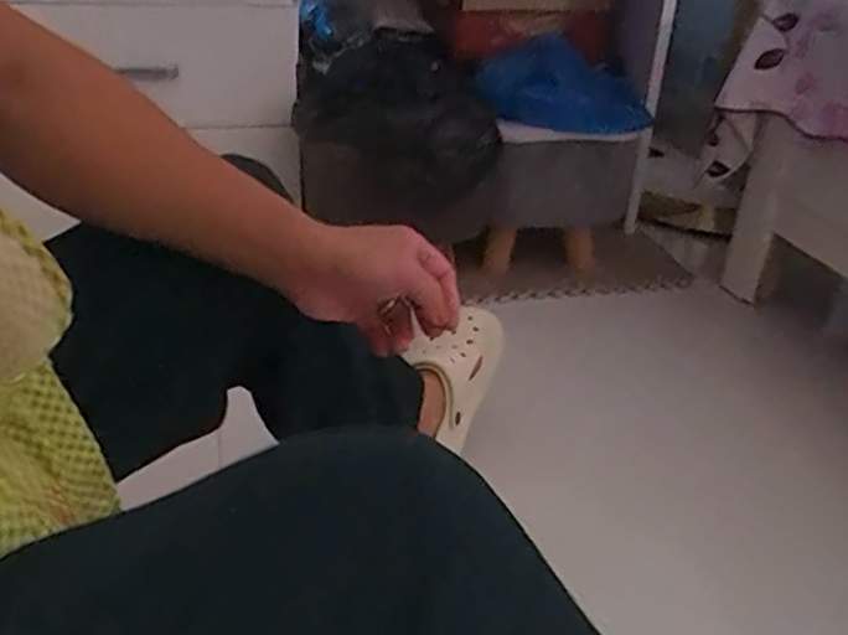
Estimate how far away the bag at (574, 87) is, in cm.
116.5
